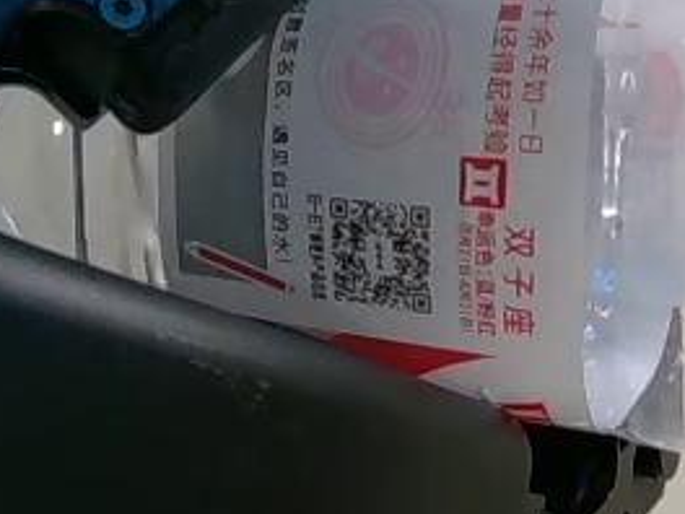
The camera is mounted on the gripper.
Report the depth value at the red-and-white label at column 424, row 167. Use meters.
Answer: 0.088
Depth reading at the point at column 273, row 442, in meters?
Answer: 0.069
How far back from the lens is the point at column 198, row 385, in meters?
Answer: 0.066
